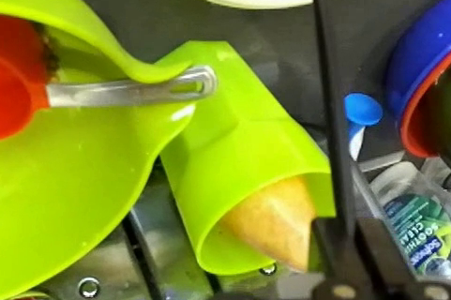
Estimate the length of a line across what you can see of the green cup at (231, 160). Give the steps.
Physical size ≈ 7.2 cm
Edge pixels: (178, 205), (288, 115)
Size in pixels = √((288 − 178)² + (205 − 115)²) = 142 px
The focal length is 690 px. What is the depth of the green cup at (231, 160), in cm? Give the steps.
Depth = focal length × physical size / size in pixels = 690 × 7.2 / 142 = 35.0 cm
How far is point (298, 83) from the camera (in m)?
0.454
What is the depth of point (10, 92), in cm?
29.6
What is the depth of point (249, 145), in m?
0.331
